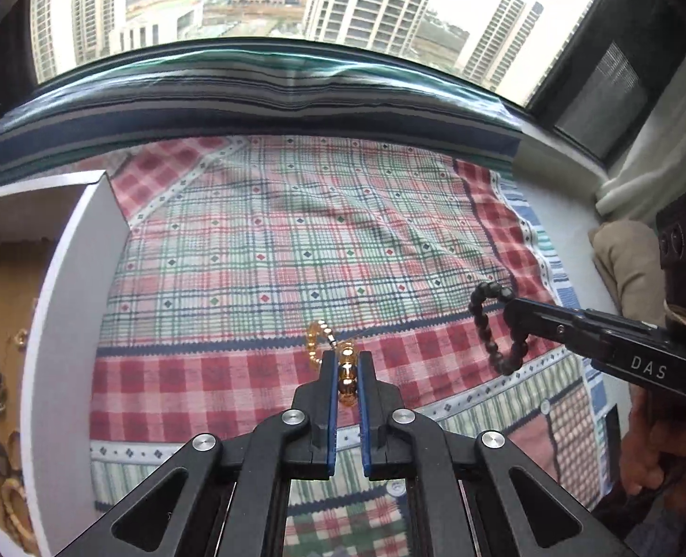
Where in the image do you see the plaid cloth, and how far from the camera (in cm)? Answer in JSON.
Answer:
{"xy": [276, 257], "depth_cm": 32.1}

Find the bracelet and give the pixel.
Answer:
(483, 322)

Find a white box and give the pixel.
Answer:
[60, 294]

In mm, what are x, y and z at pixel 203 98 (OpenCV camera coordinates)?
(-212, -277, 344)

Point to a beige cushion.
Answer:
(629,261)

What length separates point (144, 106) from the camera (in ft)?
1.04

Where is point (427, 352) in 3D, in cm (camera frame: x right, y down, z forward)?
(9.5, 8.2, 30.7)

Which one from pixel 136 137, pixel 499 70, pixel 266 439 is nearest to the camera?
pixel 266 439

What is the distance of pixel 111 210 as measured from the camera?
9.18 inches

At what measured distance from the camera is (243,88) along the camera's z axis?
350 mm

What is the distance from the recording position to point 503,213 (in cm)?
46.5

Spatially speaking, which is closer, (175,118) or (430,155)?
(175,118)

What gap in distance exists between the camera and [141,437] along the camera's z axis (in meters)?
0.19

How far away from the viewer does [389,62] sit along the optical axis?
0.45 metres

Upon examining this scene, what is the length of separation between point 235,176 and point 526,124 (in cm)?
69.8

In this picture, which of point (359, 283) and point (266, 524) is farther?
point (359, 283)

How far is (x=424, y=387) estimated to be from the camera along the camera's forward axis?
0.934ft

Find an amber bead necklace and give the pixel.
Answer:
[346,374]

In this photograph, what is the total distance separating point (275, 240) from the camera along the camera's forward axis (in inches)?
12.99

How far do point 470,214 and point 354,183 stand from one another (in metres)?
0.21

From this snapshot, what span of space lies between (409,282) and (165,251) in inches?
11.55

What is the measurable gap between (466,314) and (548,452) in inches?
9.56
